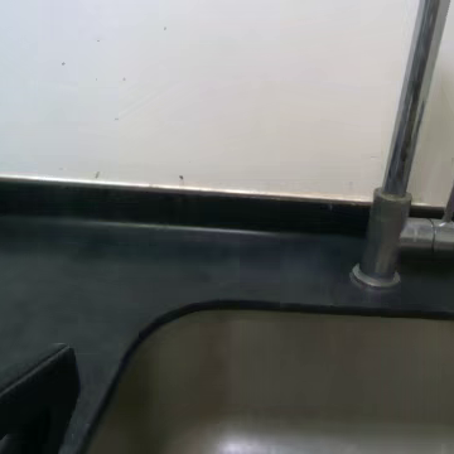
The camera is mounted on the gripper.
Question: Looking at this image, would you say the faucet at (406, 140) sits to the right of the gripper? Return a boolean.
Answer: True

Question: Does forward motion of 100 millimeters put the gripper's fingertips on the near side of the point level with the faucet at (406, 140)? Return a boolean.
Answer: True

